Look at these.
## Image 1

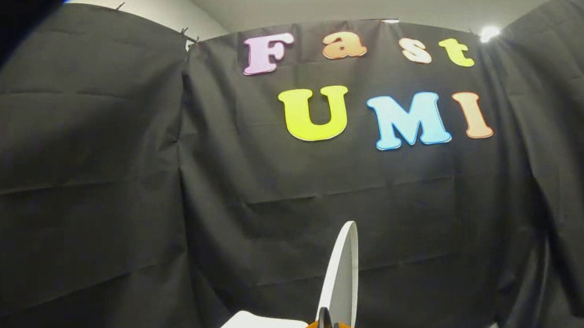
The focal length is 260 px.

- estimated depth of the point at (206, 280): 40 inches
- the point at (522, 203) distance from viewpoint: 33 inches
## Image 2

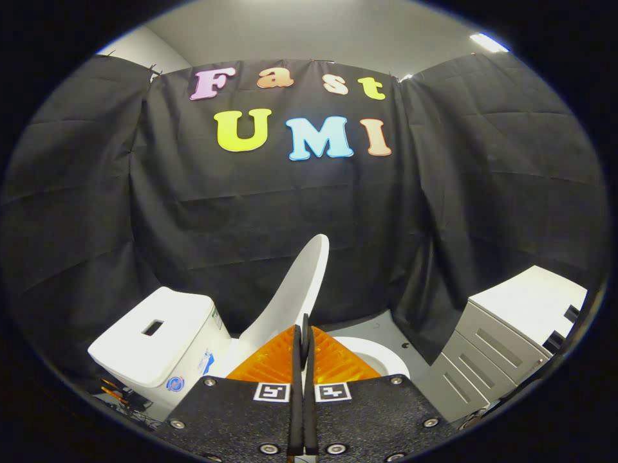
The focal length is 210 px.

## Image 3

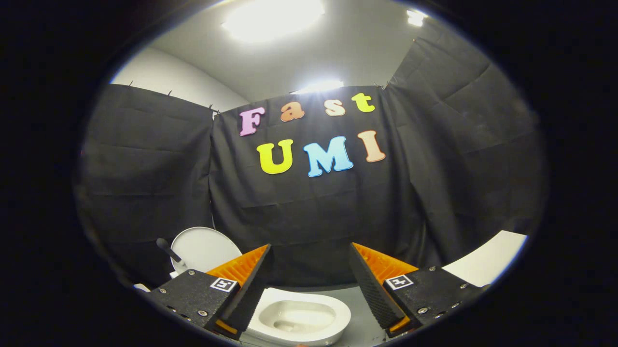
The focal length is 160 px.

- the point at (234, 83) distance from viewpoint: 92 inches
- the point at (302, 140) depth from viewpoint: 51 inches
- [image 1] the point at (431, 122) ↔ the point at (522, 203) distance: 25 inches
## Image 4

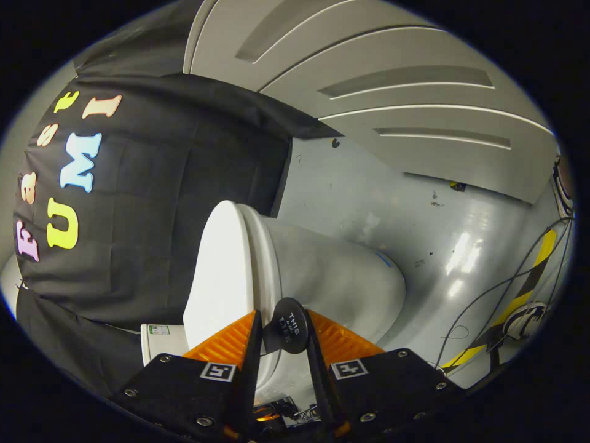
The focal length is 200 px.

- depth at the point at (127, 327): 29 inches
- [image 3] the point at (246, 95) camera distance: 111 inches
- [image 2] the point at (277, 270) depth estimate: 44 inches
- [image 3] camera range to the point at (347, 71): 92 inches
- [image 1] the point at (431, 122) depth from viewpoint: 43 inches
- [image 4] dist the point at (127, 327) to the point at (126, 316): 4 inches
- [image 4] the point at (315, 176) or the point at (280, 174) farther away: the point at (280, 174)
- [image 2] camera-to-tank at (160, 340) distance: 11 inches
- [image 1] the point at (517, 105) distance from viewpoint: 36 inches
